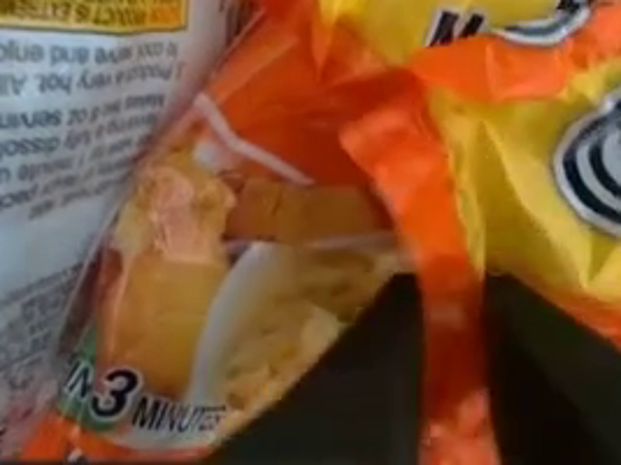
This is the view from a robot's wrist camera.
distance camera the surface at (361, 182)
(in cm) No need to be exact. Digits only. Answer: 11
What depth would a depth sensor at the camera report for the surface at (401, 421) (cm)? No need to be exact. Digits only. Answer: 7
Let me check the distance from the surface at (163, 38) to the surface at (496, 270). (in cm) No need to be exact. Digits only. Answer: 5
